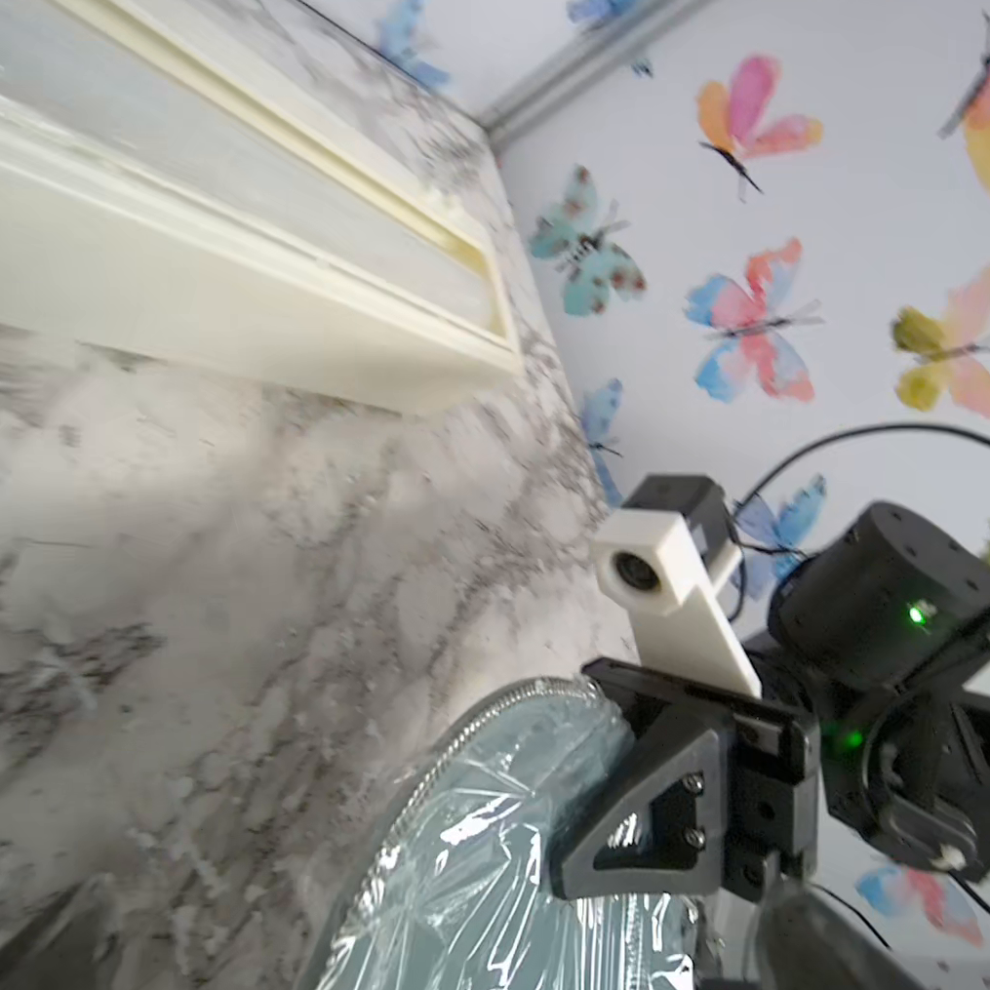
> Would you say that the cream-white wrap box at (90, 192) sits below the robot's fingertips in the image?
No.
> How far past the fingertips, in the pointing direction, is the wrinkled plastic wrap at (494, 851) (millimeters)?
Something like 58 millimeters.
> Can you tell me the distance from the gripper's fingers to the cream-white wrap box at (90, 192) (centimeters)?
Something like 17.9 centimeters.
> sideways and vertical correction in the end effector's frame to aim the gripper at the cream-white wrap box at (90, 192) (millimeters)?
The gripper should go 88 millimeters left and 86 millimeters up.
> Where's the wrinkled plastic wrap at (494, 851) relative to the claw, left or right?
Should be right.
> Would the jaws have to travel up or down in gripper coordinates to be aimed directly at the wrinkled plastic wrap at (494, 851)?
You'd move down.
